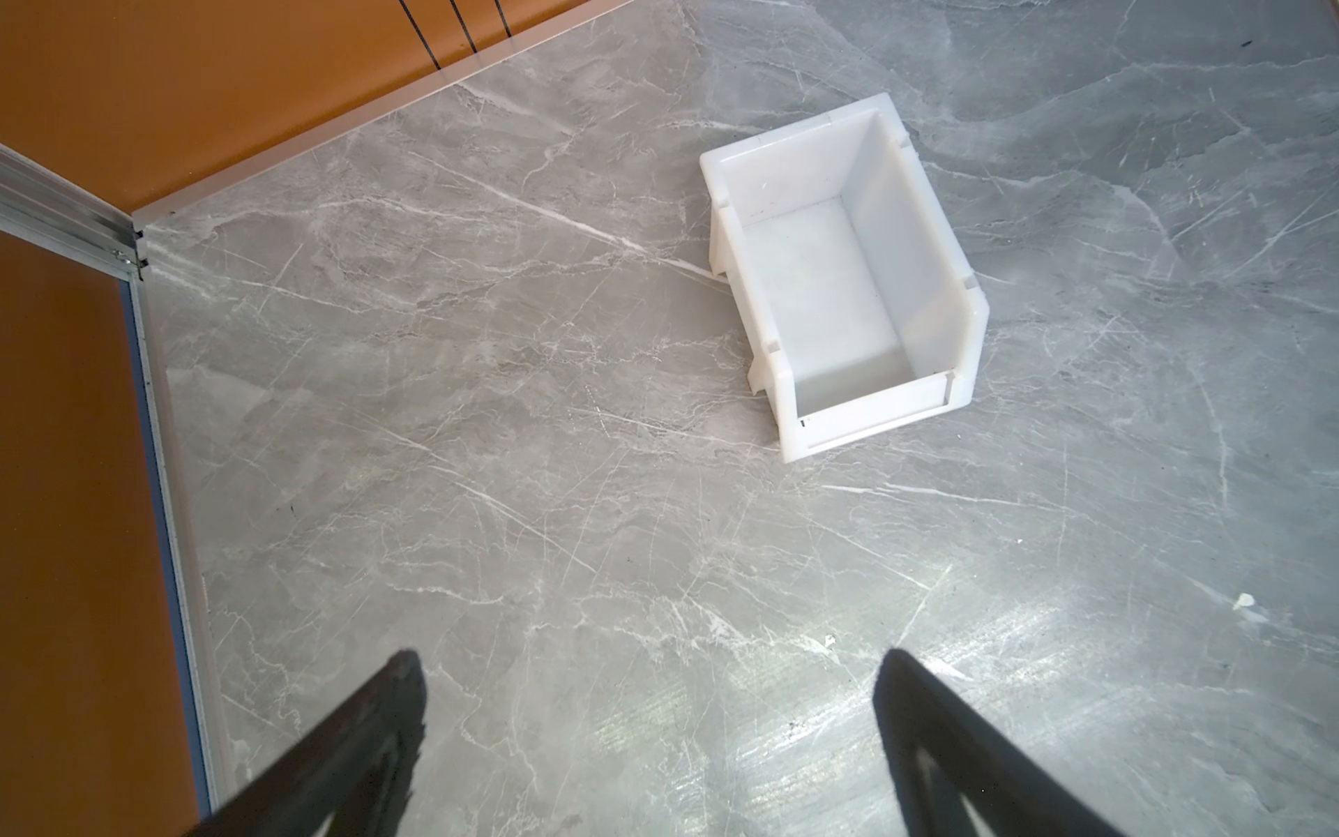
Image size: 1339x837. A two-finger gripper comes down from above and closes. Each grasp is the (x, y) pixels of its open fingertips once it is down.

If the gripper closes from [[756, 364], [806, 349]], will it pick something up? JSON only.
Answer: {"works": false, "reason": "off_balance"}

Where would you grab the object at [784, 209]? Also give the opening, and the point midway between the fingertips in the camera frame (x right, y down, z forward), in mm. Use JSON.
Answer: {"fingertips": [[719, 301], [768, 286]], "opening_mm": 32, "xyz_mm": [54, -70, 299]}

